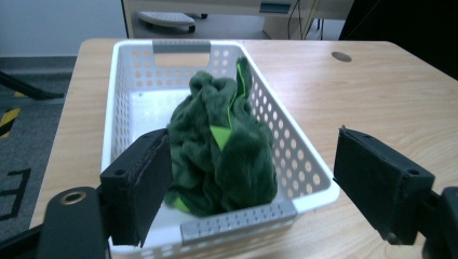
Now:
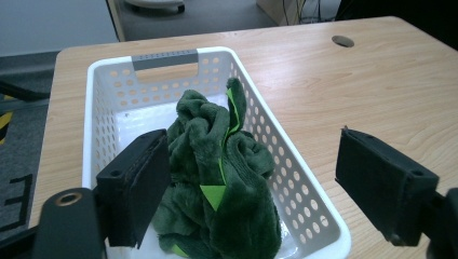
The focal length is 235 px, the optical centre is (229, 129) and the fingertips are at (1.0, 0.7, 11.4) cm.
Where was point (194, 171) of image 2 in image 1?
[205, 122]
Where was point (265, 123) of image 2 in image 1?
[267, 102]
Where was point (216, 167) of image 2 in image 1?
[225, 115]
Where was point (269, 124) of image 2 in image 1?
[271, 102]
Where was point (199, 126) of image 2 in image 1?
[211, 88]
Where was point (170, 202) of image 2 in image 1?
[178, 156]
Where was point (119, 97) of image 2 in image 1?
[136, 77]
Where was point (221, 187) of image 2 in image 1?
[228, 130]
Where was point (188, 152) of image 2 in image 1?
[199, 109]
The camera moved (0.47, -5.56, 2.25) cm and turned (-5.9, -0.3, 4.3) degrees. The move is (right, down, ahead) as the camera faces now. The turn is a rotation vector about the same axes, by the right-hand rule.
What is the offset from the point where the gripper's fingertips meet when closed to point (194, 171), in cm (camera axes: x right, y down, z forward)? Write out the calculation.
In image 1: (205, 122)
Lens distortion: small
With the camera's turn undone = (205, 122) rotated by (5.9, 0.3, -4.3) degrees = (205, 99)
Disparity in y = 99 - 171 = -72 px
Pixels from centre = 99 - 129 = -30 px
Depth = (focal length · move down - pixels from centre · move ahead) / disparity = (235 · (-5.56) - (-30) · 2.25) / (-72) = (-1306.6 - (-67.5)) / (-72) = -1239.1 / (-72) = 17.2 cm
Right of the camera = (x - centre x) · depth / focal length = (194 - 229) · 17.2 / 235 = -2.6 cm
Down from the camera = (y - centre y) · depth / focal length = (171 - 129) · 17.2 / 235 = 3.1 cm
From the fingertips = (right, down, depth) - fingertips = (-2.6, 3.1, 17.2) - (1.0, 0.7, 11.4) = (-3.6, 2.4, 5.8) cm
Between the fingers? no
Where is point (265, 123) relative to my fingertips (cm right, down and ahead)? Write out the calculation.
In image 1: (267, 102)
Lens distortion: small
With the camera's turn undone = (267, 102) rotated by (5.9, 0.3, -4.3) degrees = (266, 74)
Disparity in y = 74 - 123 = -49 px
Pixels from centre = 74 - 129 = -55 px
Depth = (focal length · move down - pixels from centre · move ahead) / disparity = (235 · (-5.56) - (-55) · 2.25) / (-49) = (-1306.6 - (-123.75)) / (-49) = -1182.85 / (-49) = 24.1 cm
Right of the camera = (x - centre x) · depth / focal length = (265 - 229) · 24.1 / 235 = 3.7 cm
Down from the camera = (y - centre y) · depth / focal length = (123 - 129) · 24.1 / 235 = -0.6 cm
From the fingertips = (right, down, depth) - fingertips = (3.7, -0.6, 24.1) - (1.0, 0.7, 11.4) = (2.7, -1.3, 12.7) cm
Between the fingers? no
